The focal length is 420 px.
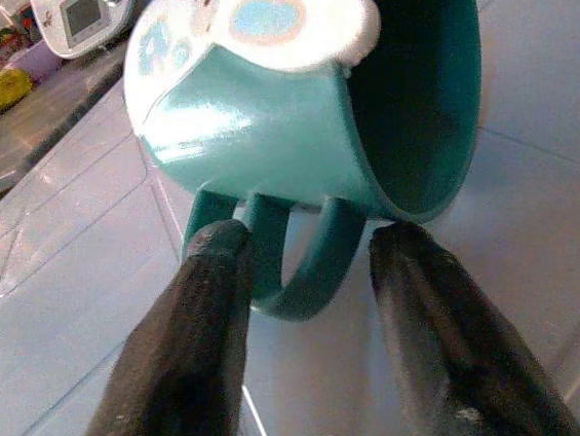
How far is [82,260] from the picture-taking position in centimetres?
21.6

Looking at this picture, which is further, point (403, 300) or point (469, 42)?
point (469, 42)

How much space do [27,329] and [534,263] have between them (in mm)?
207

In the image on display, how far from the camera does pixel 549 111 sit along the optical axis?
12.2 cm

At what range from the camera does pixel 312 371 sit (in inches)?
3.89

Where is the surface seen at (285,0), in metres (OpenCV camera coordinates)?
(-0.001, -0.047, 0.090)

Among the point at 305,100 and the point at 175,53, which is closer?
the point at 305,100

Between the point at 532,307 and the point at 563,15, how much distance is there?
0.124 metres

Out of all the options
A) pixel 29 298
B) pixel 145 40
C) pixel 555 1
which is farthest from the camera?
pixel 29 298

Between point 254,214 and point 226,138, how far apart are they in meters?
0.021

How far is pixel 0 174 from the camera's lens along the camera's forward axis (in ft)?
1.703

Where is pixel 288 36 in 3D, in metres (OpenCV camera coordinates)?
(0.000, -0.038, 0.088)

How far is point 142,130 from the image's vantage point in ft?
0.430

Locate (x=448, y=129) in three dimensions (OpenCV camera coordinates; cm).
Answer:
(5.0, -2.8, 13.1)

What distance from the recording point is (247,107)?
10.0 centimetres

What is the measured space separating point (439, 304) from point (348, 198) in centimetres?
3.5

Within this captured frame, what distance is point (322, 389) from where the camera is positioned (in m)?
0.095

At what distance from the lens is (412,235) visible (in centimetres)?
8.8

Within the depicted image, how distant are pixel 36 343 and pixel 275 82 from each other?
0.526ft

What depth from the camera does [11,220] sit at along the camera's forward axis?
340 millimetres

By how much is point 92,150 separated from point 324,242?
330mm

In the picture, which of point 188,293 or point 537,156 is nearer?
point 188,293

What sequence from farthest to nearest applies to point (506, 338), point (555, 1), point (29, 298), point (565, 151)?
point (29, 298), point (555, 1), point (565, 151), point (506, 338)
